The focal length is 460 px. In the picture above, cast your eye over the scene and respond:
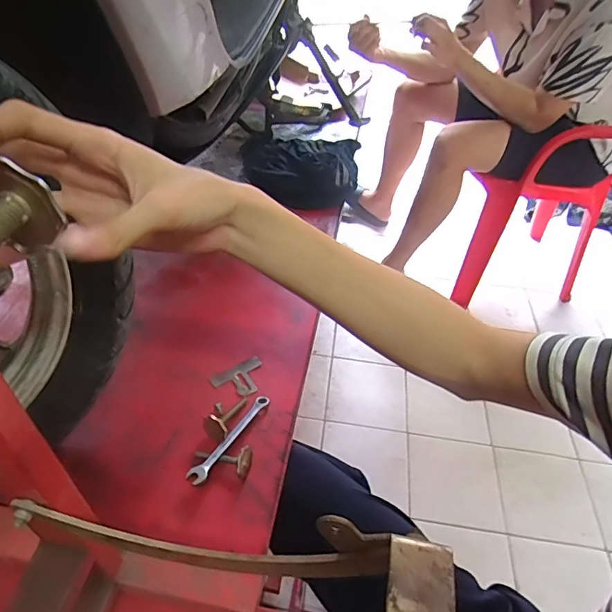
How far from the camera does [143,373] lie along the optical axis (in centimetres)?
62.1

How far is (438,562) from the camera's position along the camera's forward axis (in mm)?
218

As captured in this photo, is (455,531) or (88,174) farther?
(455,531)

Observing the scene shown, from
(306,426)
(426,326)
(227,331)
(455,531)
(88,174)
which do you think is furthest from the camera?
(306,426)

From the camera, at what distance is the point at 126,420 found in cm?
56.2

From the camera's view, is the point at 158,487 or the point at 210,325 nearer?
the point at 158,487

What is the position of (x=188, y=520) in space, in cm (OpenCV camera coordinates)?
(-11.9, 21.8, 47.1)

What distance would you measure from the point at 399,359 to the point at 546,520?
887 millimetres

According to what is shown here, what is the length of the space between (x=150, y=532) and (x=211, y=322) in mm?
311

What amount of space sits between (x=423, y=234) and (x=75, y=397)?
1.15 meters

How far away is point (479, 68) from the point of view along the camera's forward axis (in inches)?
41.19

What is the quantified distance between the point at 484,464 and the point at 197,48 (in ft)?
3.41

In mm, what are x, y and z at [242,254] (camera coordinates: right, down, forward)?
(-45, -37, 331)

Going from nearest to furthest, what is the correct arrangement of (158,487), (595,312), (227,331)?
(158,487) → (227,331) → (595,312)

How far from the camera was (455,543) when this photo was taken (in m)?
0.95

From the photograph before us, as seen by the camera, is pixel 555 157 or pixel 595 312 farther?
pixel 595 312

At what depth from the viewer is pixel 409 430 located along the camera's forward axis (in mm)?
1127

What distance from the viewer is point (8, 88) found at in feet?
1.19

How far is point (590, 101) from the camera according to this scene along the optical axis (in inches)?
42.20

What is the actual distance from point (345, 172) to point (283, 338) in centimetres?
44.2

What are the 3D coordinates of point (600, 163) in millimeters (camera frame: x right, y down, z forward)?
(774, -374, 1216)

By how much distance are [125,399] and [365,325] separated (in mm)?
365

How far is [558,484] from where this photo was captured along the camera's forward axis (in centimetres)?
104.6
